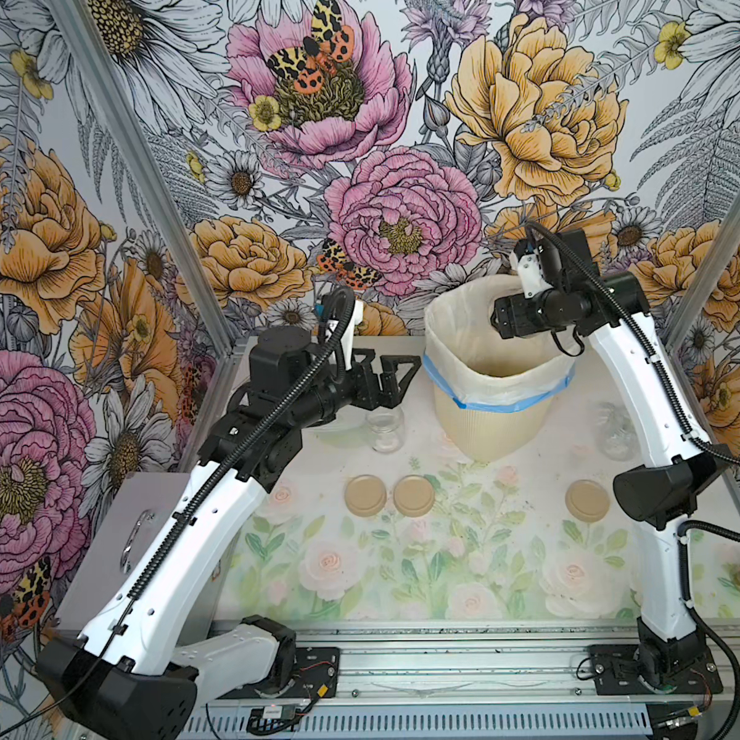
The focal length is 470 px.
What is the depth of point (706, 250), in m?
1.07
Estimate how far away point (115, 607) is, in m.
0.40
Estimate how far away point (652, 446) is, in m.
0.55
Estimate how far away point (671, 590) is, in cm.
62.2
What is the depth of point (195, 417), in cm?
113.0
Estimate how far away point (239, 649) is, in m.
0.57
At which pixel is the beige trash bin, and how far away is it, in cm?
(478, 434), 84.9 cm
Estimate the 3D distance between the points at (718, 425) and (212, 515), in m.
1.09
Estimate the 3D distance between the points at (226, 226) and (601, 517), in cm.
99.5
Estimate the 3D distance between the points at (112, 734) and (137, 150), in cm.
90.7
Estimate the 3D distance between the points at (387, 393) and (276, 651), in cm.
39.2
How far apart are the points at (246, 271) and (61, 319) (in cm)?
44.3
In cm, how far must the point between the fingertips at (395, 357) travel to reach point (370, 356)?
4.6
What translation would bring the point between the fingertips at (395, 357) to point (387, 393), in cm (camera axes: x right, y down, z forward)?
-0.4, 5.1, -8.5
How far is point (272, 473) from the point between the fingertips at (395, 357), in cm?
25.8
